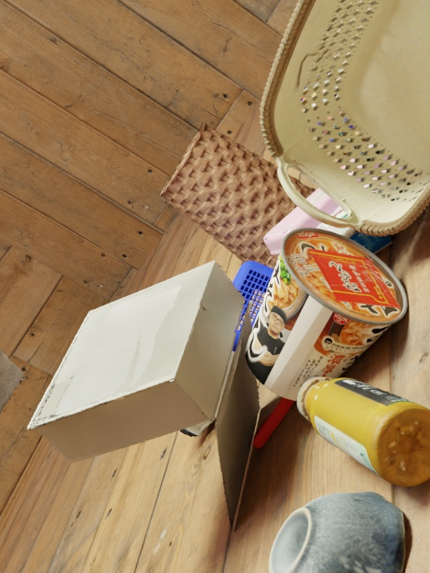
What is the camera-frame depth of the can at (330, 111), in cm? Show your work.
Edges: (317, 64), (358, 165)
Physical span across the line of sight: about 13.9 cm
Span in pixels = sqrt((358 - 317)^2 + (165 - 64)^2) = 109 px
Focal length: about 730 px
Depth = focal length * physical span / span in pixels = 730 * 13.9 / 109 = 93.1 cm
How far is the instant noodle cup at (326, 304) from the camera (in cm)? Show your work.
Edges: (250, 371), (376, 256)
Physical span across the line of sight: about 15.5 cm
Span in pixels = sqrt((376 - 250)^2 + (371 - 256)^2) = 171 px
Depth = focal length * physical span / span in pixels = 730 * 15.5 / 171 = 66.2 cm
